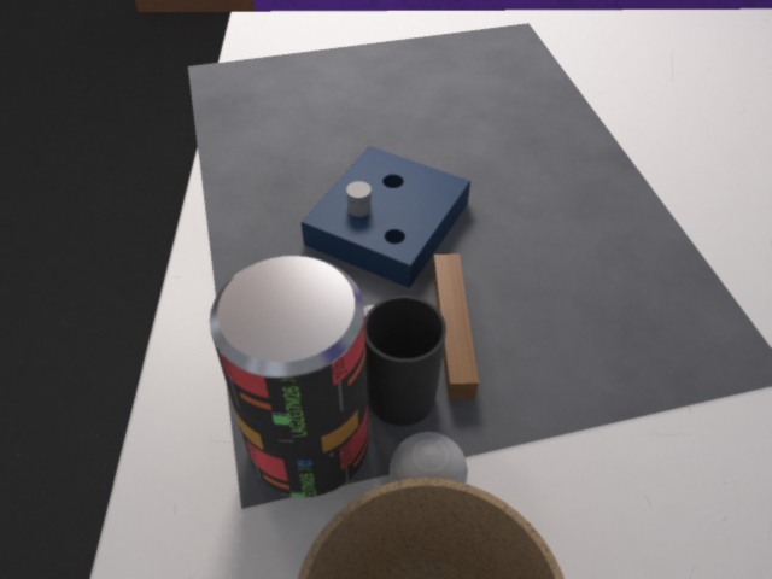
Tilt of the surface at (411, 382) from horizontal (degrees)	89 deg
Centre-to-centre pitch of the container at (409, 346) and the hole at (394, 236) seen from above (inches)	4 inches
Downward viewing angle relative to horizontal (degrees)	49 deg
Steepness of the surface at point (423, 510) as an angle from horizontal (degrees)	86 deg
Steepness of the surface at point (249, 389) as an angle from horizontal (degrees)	90 deg
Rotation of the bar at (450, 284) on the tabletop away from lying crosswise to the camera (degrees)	87 deg
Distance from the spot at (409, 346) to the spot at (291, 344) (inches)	5 inches
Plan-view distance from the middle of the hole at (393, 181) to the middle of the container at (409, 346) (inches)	6 inches
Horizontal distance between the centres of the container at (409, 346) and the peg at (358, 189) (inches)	5 inches
